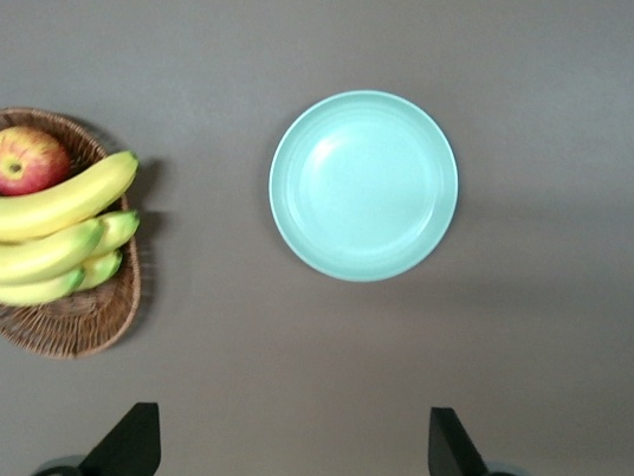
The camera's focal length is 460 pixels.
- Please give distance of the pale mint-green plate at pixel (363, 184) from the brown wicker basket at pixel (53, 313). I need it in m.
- 0.400 m
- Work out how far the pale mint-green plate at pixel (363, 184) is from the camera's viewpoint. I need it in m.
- 0.508 m
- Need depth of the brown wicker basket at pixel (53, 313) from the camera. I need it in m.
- 0.550 m
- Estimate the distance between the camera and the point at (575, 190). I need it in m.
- 0.500 m
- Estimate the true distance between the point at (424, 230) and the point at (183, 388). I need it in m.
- 0.353 m
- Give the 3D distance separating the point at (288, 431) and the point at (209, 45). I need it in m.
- 0.462 m
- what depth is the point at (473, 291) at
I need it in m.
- 0.527 m
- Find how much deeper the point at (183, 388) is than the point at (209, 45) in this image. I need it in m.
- 0.078 m
